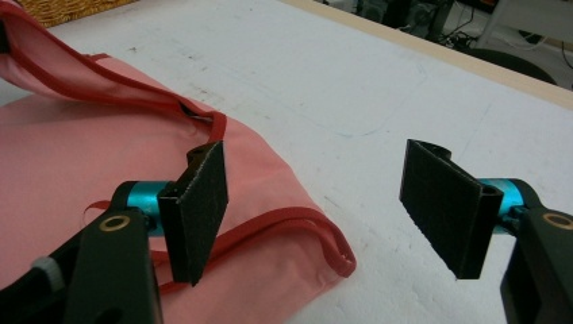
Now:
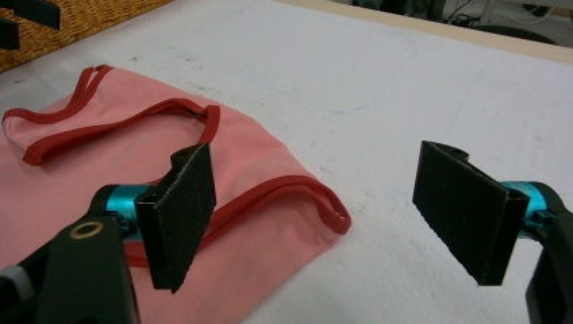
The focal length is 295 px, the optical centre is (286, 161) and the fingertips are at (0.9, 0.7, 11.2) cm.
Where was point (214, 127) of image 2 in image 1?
[220, 133]
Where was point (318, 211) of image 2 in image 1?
[323, 250]
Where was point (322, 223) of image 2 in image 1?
[326, 264]
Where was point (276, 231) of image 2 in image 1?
[277, 265]
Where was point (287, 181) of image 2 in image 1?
[292, 214]
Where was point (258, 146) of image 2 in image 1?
[263, 165]
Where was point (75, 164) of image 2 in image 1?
[61, 165]
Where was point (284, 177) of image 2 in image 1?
[289, 208]
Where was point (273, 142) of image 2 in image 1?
[278, 162]
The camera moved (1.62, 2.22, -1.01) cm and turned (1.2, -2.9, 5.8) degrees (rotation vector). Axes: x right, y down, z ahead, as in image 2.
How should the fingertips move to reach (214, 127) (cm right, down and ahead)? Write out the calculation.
In image 1: (220, 133)
Lens distortion: small
With the camera's turn undone = (220, 133) rotated by (-1.2, 2.9, -5.8) degrees = (233, 145)
Parallax in x = 233 - 214 = 19 px
Pixels from centre = 233 - 286 = -53 px
Depth = (focal length * move right - pixels from centre * move ahead) / parallax = (295 * 1.62 - (-53) * (-1.01)) / 19 = (477.9 - 53.53) / 19 = 424.37 / 19 = 22.3 cm
Right of the camera = (x - centre x) * depth / focal length = (214 - 286) * 22.3 / 295 = -5.4 cm
Down from the camera = (y - centre y) * depth / focal length = (127 - 161) * 22.3 / 295 = -2.6 cm
Offset = (right, down, depth) - fingertips = (-5.4, -2.6, 22.3) - (0.9, 0.7, 11.2) = (-6.3, -3.3, 11.1) cm
Is that point where the fingertips would close? no
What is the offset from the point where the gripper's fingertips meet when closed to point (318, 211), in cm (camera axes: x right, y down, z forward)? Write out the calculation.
In image 1: (323, 250)
Lens distortion: small
With the camera's turn undone = (323, 250) rotated by (-1.2, 2.9, -5.8) degrees = (348, 253)
Parallax in y = 253 - 211 = 42 px
Pixels from centre = 253 - 161 = 92 px
Depth = (focal length * move down - pixels from centre * move ahead) / parallax = (295 * 2.22 - 92 * (-1.01)) / 42 = (654.9 - (-92.92)) / 42 = 747.82 / 42 = 17.8 cm
Right of the camera = (x - centre x) * depth / focal length = (318 - 286) * 17.8 / 295 = 1.9 cm
Down from the camera = (y - centre y) * depth / focal length = (211 - 161) * 17.8 / 295 = 3.0 cm
Offset = (right, down, depth) - fingertips = (1.9, 3.0, 17.8) - (0.9, 0.7, 11.2) = (1.0, 2.3, 6.6) cm
Is that point where the fingertips would close? no
